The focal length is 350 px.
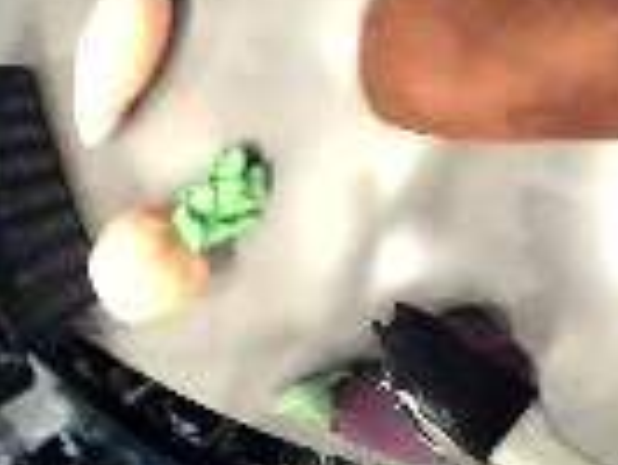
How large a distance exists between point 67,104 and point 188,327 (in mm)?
282

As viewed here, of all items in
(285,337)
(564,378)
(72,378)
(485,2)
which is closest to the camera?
(485,2)

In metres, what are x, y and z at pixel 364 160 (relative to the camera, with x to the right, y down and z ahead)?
(0.034, -0.044, 0.212)

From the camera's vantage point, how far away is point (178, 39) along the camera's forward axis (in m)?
0.240

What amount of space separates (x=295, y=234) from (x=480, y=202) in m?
0.130

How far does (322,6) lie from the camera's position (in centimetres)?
18.4

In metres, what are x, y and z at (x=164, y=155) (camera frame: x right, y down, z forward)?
(-0.126, -0.062, 0.290)

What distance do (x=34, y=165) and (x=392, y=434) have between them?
0.450 metres

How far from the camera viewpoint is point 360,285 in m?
0.250

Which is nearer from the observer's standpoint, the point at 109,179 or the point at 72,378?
the point at 109,179

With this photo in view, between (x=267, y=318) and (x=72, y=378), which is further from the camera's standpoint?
(x=72, y=378)

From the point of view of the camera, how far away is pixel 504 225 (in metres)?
0.189

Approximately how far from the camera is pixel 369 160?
21.0cm

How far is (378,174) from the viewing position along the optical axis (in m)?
0.212

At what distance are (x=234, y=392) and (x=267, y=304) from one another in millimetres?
149

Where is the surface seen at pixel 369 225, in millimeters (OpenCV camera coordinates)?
(39, -4, 228)

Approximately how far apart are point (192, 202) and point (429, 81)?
0.188 metres

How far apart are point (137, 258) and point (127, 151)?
129mm

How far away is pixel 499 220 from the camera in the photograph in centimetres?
18.9

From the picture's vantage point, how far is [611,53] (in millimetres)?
77

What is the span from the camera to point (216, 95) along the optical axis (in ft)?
0.797

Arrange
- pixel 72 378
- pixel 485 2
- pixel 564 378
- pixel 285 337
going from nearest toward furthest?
pixel 485 2 < pixel 564 378 < pixel 285 337 < pixel 72 378

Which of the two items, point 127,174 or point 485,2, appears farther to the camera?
point 127,174
